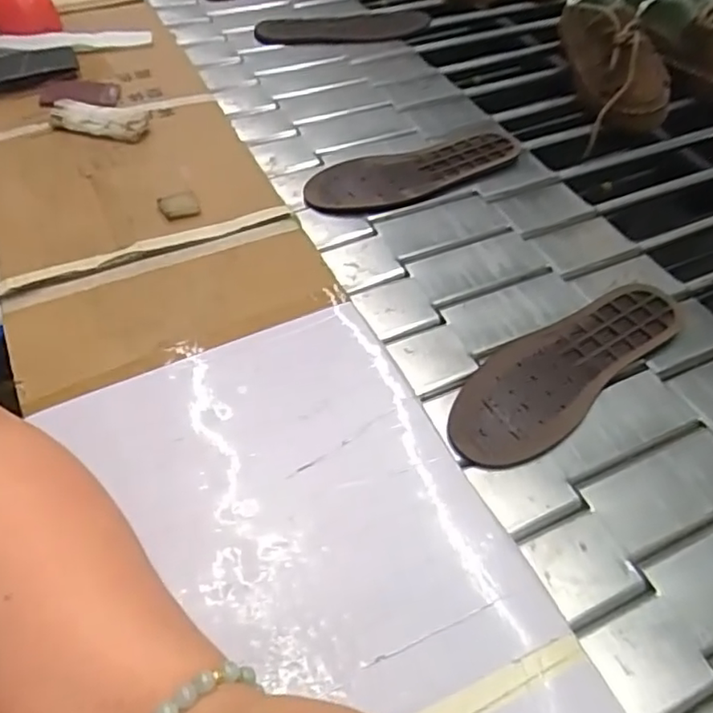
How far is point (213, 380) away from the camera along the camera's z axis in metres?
0.438

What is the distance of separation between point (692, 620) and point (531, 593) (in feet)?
0.387

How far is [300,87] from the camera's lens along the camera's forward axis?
0.788 meters

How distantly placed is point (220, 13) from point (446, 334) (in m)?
0.690

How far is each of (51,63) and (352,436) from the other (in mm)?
563

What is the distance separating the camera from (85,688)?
0.204 metres

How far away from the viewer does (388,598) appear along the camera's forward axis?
0.350 meters

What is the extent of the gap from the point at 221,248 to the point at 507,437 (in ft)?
0.926

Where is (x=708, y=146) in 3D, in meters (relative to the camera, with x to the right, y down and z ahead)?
(0.408, -0.243, 0.722)

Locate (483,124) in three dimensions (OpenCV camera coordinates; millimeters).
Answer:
(153, -279, 747)

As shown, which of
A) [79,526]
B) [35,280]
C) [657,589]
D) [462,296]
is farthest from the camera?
[462,296]

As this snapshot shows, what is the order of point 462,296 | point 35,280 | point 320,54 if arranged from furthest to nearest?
point 320,54, point 462,296, point 35,280

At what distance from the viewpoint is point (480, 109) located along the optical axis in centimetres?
77.2

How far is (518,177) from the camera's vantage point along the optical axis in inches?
26.65

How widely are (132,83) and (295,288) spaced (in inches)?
14.69

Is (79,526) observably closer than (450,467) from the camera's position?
Yes

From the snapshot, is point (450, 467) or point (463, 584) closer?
point (463, 584)

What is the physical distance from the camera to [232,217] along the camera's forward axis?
1.809 feet

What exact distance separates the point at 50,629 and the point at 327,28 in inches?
34.86

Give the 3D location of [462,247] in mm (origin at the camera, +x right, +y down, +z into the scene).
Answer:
(103, -106, 605)

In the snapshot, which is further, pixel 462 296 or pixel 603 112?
pixel 603 112

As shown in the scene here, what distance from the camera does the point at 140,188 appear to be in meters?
0.565

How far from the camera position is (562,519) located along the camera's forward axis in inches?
16.98
